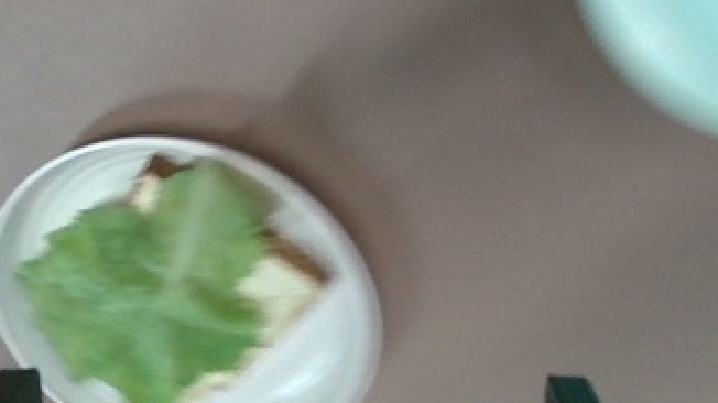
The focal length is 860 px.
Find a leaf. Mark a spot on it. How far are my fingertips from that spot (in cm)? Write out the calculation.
Where the fingertips would meet: at (301, 393), depth ≈ 16.4 cm
Leaf: at (139, 309), depth ≈ 42.1 cm
Forward = object depth − fingertip depth = 42.1 − 16.4 = 25.7 cm
Right of the fingertips ≈ -9.7 cm
Down from the fingertips ≈ 5.2 cm
Distance = √(forward² + right² + down²) = √(25.7² + (-9.7)² + 5.2²) = 28.0 cm
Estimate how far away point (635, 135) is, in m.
0.381
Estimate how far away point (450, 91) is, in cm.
38.6
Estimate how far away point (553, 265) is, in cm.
41.4
